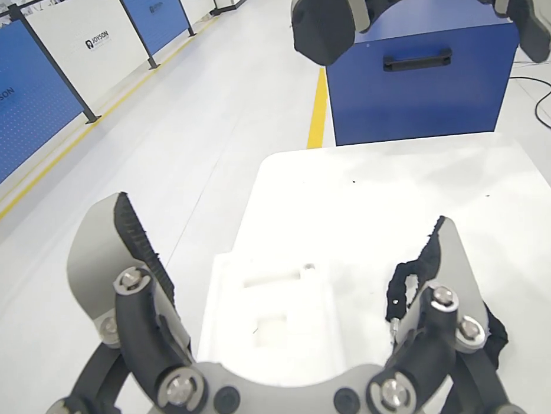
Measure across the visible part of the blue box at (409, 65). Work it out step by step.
True size ≈ 40.6 cm
Opposite edges: (327, 73), (514, 56)
Size in pixels = √((514 - 327)² + (73 - 56)²) = 188 px
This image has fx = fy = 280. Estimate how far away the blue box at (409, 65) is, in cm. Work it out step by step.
Distance from the camera = focal length × true size / size in pixels = 280 × 40.6 / 188 = 60.5 cm
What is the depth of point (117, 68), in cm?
342.9
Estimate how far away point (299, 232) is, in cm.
55.9
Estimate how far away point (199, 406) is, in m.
0.056
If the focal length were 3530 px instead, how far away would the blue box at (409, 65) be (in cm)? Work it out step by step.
Distance from the camera = focal length × true size / size in pixels = 3530 × 40.6 / 188 = 762.3 cm
